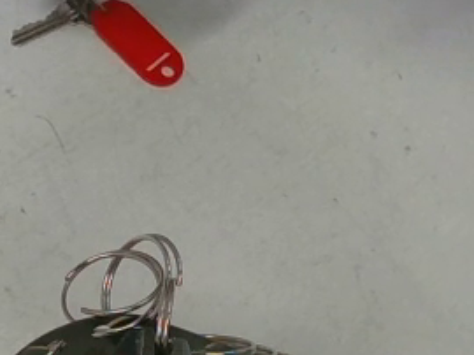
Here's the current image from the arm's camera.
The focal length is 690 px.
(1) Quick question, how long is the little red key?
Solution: 49 millimetres or so.
